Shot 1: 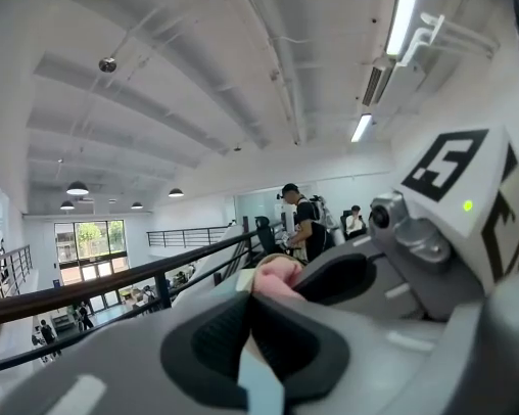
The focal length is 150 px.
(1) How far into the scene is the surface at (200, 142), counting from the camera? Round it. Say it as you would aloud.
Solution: Fourteen feet
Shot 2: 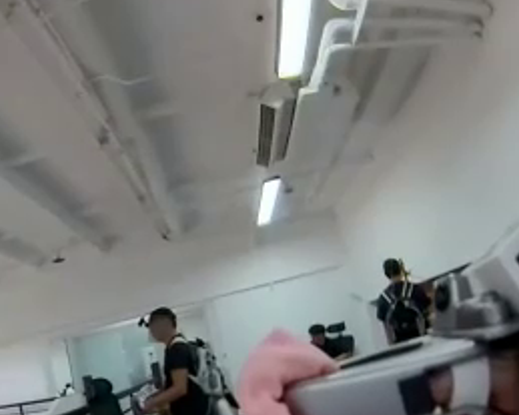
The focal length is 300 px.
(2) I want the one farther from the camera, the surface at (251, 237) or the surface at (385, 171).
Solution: The surface at (251, 237)
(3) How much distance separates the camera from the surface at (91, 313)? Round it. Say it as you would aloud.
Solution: Fifteen feet
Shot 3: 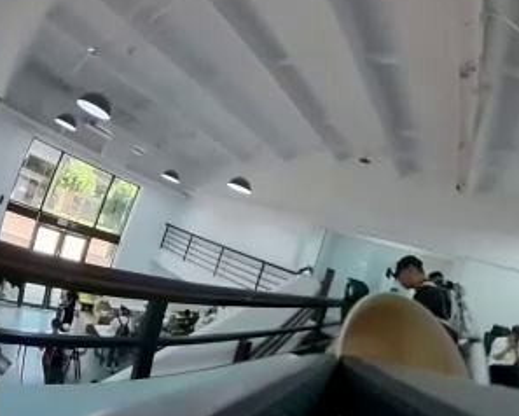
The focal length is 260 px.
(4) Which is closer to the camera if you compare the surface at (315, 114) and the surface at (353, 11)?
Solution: The surface at (353, 11)
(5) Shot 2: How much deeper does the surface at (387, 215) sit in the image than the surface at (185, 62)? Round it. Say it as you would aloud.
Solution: Six feet
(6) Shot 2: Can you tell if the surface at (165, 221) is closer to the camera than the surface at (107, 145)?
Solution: Nope
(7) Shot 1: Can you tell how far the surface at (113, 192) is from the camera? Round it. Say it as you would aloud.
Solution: Sixteen feet
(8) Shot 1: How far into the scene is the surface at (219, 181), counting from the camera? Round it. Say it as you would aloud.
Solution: Nineteen feet
